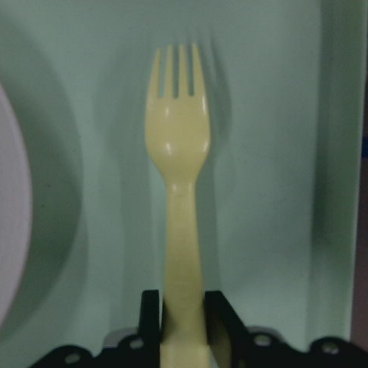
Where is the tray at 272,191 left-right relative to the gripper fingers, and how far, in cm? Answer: 4.1 cm to the right.
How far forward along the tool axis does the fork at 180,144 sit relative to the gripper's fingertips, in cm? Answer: 0.6 cm.
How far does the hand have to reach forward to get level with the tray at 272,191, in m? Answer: 0.011 m.
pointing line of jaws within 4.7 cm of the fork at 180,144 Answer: No.
